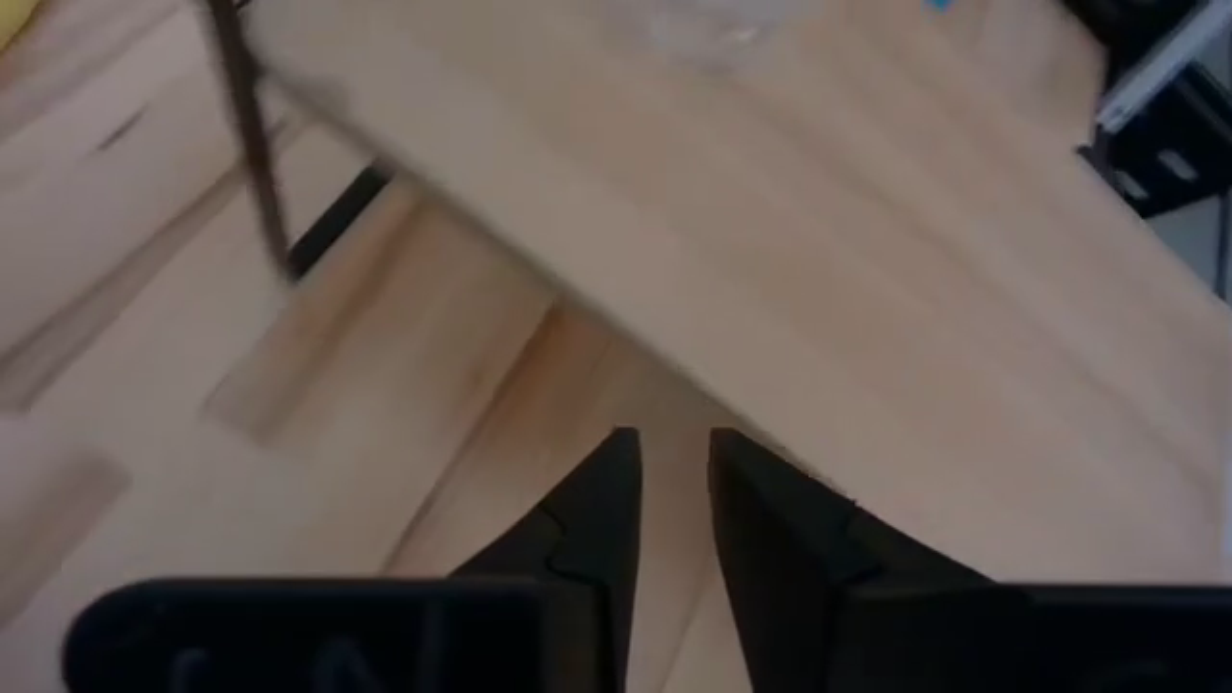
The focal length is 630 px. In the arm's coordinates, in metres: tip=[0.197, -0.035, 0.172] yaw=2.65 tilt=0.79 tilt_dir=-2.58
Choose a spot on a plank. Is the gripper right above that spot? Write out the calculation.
Plank: at (857, 243)
Spot straight below the gripper: (451, 519)
Offset right in the image ~ 0.094 m
Offset up in the image ~ 0.082 m
Image right, in the arm's axes = (cos(yaw), sin(yaw)) = (cos(2.65), sin(2.65)) = (-0.882, 0.472)
Image up, in the arm's axes = (-sin(yaw), cos(yaw)) = (-0.472, -0.882)
Move = offset right * image right + offset up * image up = 0.094 * (-0.882, 0.472) + 0.082 * (-0.472, -0.882) = (-0.122, -0.028) m
New position = tip + move = (0.197, -0.035) + (-0.122, -0.028) = (0.075, -0.063) m
Length of the move = sqrt((-0.122)**2 + (-0.028)**2) = 0.125 m
Lined up (within 0.02 m)? 0.125 >= 0.02, so no
